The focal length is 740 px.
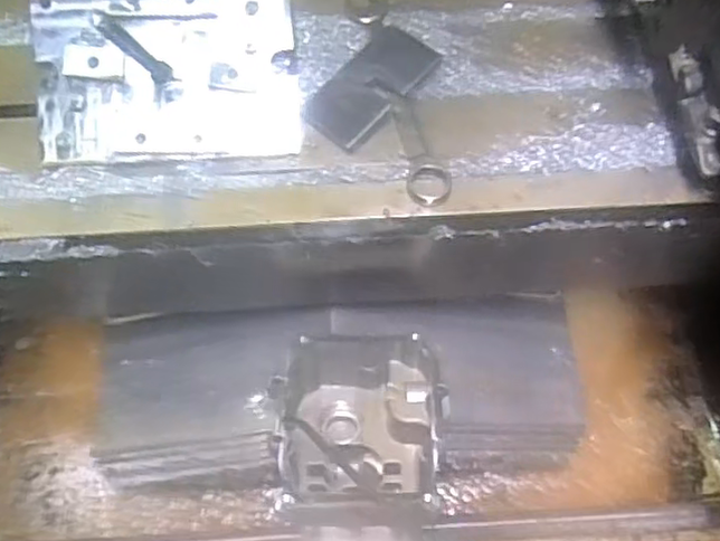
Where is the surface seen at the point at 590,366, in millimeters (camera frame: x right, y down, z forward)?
(342, 142, 1102)

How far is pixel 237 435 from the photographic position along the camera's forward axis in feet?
3.09

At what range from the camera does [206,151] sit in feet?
2.61

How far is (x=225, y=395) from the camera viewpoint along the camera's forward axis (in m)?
0.94

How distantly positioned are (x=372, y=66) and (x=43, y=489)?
0.75 meters

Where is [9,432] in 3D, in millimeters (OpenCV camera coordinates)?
(-513, 237, 1090)

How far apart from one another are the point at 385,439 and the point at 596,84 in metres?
0.48

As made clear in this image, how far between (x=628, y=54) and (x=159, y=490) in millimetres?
841

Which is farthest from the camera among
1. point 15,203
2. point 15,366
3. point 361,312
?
point 15,366

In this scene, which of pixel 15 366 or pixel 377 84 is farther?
pixel 15 366

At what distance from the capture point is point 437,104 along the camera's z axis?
0.82m

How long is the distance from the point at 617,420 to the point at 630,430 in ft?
0.07

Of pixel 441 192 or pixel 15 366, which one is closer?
pixel 441 192

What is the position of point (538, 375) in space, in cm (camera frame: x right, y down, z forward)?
(23.8, 14.0, 99.4)

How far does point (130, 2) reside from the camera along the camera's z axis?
0.78 m

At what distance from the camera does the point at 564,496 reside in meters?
1.06

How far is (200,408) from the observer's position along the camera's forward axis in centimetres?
93.9

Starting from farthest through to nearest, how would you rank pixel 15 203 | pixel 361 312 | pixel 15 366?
pixel 15 366, pixel 361 312, pixel 15 203

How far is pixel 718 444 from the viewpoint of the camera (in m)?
1.09

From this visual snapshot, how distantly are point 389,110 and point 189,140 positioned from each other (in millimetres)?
218

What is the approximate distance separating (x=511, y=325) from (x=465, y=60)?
0.36 meters

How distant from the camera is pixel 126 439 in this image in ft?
3.18

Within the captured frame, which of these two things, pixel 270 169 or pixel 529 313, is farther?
pixel 529 313
